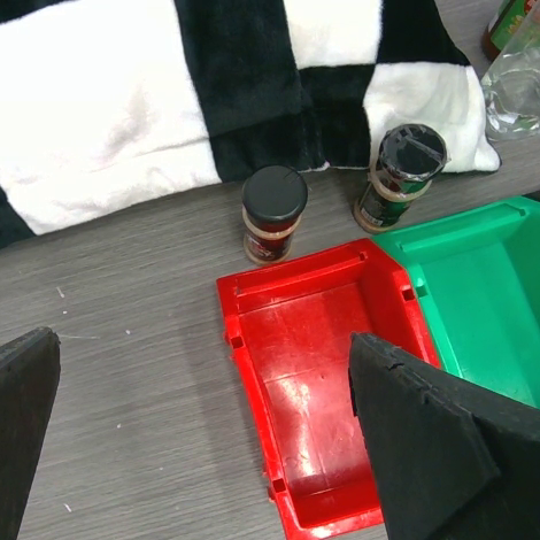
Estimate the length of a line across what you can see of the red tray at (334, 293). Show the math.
True span ≈ 17.8 cm
Opposite edges: (306, 257), (379, 523)
Span in pixels = √((379 - 306)² + (523 - 257)²) = 276 px
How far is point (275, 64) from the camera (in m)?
0.301
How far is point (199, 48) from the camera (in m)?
0.292
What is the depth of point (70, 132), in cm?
31.3
